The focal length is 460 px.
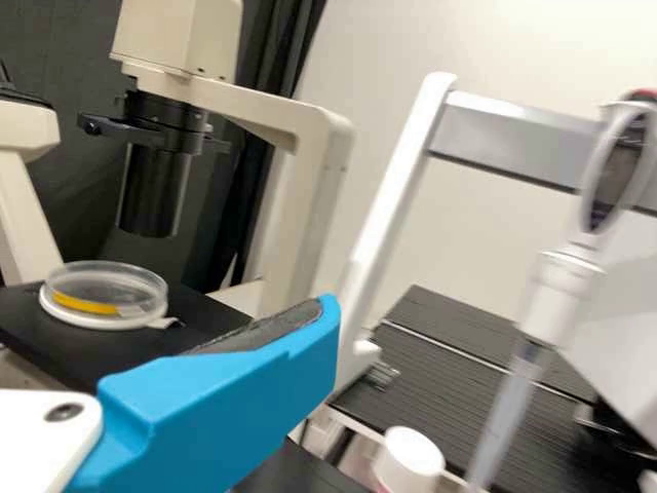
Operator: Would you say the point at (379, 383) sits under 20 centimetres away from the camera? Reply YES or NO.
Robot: NO
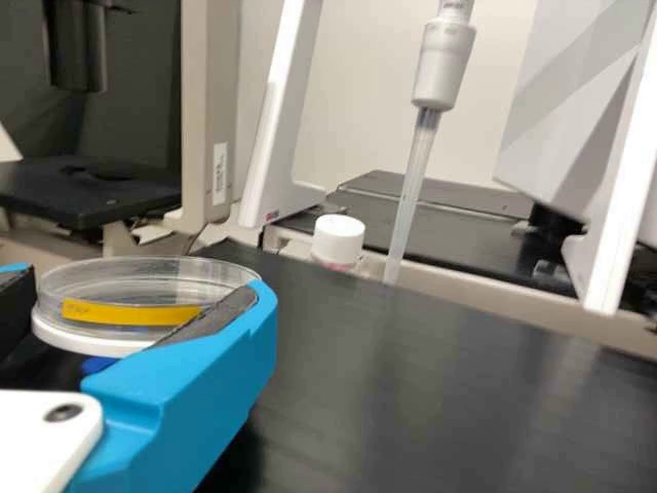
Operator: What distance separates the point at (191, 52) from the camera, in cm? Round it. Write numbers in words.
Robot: thirty-four centimetres
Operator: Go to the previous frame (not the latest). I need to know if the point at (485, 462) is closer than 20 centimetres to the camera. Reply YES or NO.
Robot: NO
